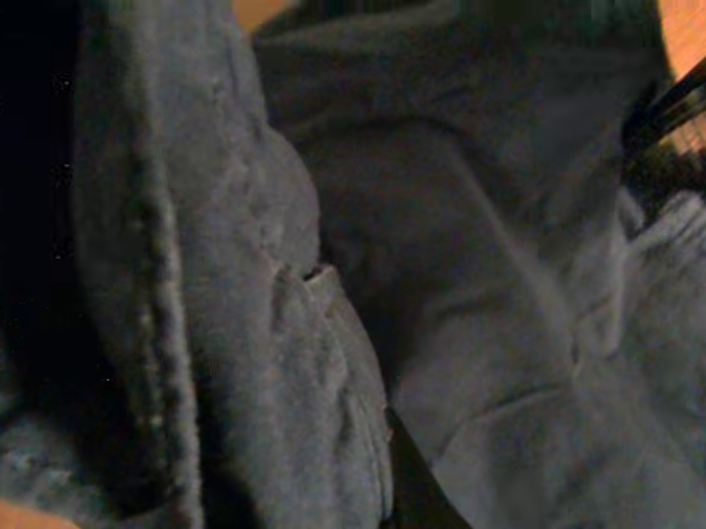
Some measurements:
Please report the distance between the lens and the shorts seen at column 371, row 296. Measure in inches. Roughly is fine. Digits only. 8
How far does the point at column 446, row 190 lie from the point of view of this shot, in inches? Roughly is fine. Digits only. 8
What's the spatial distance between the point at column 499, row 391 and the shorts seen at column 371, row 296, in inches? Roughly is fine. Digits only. 3
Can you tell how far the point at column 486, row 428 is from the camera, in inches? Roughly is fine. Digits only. 8
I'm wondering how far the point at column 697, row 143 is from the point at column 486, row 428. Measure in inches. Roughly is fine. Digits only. 6
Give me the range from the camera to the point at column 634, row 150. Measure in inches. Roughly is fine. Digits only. 9
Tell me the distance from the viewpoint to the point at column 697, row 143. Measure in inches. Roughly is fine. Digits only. 7
